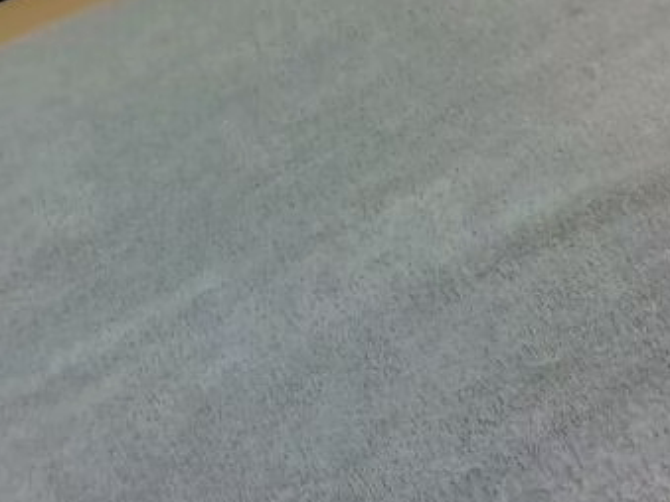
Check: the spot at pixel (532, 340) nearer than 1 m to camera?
yes
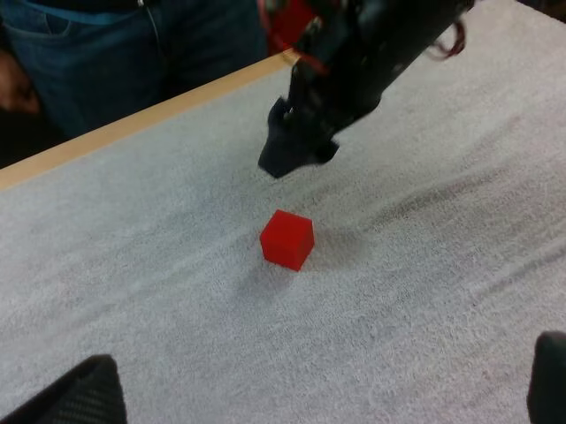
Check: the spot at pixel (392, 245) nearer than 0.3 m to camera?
no
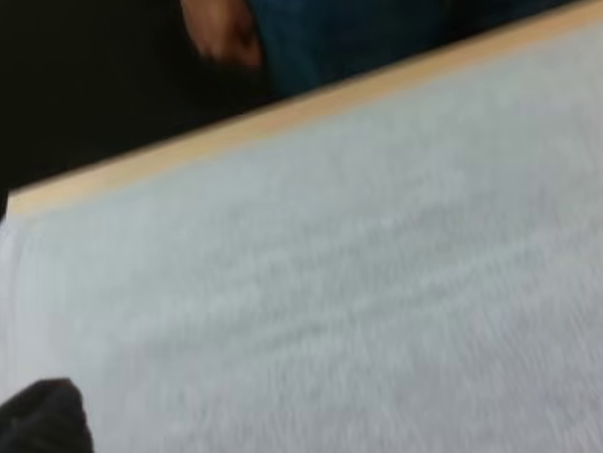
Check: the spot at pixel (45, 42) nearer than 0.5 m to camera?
no
